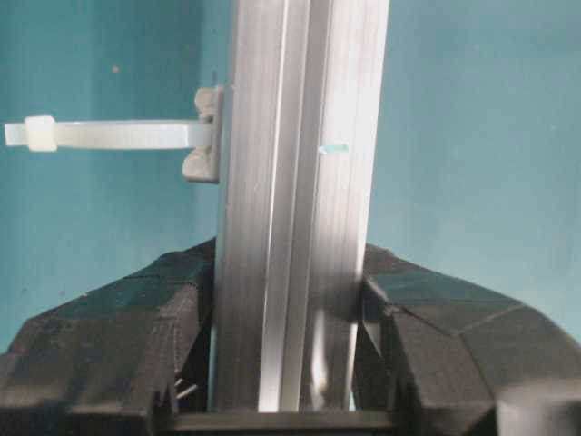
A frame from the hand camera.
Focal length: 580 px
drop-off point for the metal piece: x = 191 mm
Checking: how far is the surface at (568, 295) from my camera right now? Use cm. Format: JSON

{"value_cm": 32.4}

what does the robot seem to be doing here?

gripping a metal bar or profile

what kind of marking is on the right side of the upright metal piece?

a small teal mark

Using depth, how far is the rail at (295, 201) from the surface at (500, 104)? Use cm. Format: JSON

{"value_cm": 23.5}

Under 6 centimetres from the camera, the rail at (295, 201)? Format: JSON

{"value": false}

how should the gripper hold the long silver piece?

squeeze it evenly from both sides

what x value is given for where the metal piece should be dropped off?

191 mm

